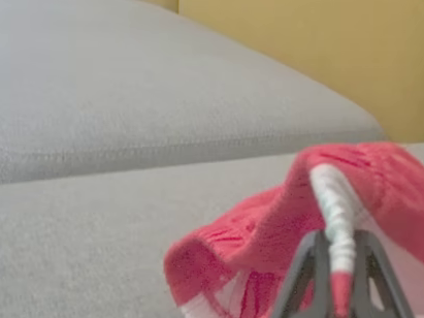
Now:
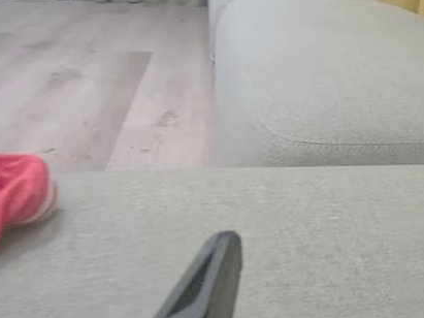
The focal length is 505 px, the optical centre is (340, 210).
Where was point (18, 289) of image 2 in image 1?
out of view
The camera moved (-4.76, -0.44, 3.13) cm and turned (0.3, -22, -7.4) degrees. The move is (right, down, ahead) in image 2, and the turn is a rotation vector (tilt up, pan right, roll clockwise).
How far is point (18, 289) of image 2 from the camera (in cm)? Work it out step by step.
Same point in image 1: out of view, so can't triangulate
Depth by eye ≈ 22.9 cm
